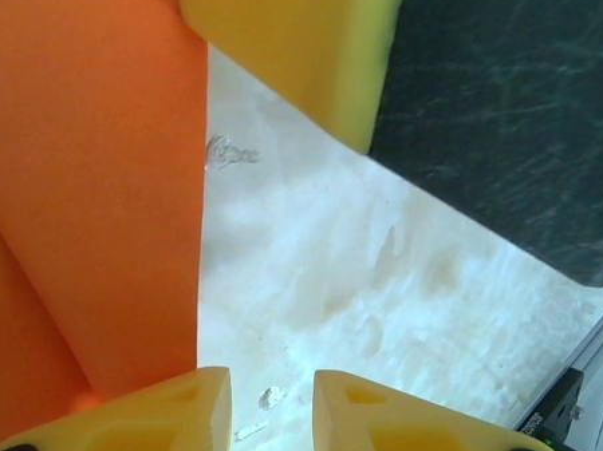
Q: What's the length of the vector from point (211, 353) to the sheet @ (50, 143), in centimeters? Roughly is fine. Leave out the unit.
A: 7
Q: farther from camera: point (371, 289) than the sheet @ (50, 143)?
A: Yes.
Q: What's the camera's distance to point (350, 341), in centimeters? Roughly is fine. Leave out the unit.
A: 16
Q: Find the distance between point (543, 138) and the camera. Report lengths in centimeters. Roughly is fine. Leave out the unit.
A: 5
Q: How far off is point (211, 353) from whoever took this picture, in centimeters? Roughly is fine. Leave out the unit.
A: 12
